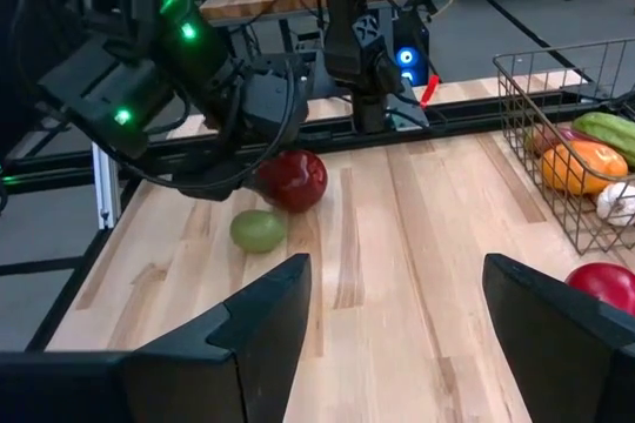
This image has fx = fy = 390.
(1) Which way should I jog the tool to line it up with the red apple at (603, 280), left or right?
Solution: Relative to my fingers, the red apple at (603, 280) is on my right.
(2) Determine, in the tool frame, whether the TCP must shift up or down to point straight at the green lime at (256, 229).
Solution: In gripper coordinates, pointing straight at the green lime at (256, 229) requires the gripper to move down.
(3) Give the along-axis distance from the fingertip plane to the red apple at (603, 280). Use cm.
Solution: Along the tool axis, the red apple at (603, 280) sits beyond the tool tip by 17.3 centimetres.
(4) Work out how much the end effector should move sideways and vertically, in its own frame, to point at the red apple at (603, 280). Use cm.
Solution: To line the gripper up with the red apple at (603, 280) in its own frame, it should move 17.8 centimetres to the right and 10.7 centimetres down.
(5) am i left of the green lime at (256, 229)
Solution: no
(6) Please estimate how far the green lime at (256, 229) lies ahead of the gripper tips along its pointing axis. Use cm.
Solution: The approach-axis offset between the TCP and the green lime at (256, 229) is 28.8 centimetres.
